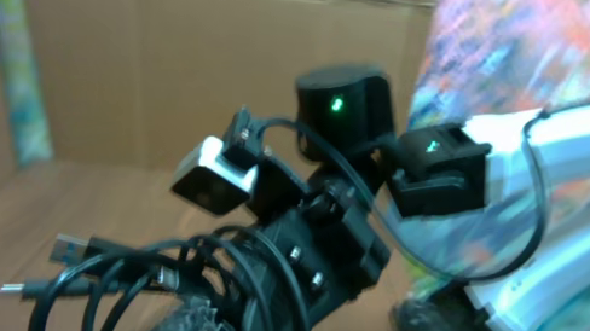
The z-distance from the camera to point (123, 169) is 92 cm.
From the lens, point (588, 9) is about 81 cm away.
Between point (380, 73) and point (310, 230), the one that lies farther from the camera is point (380, 73).
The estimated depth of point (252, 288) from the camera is 19 cm.
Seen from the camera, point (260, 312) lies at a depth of 19 cm.
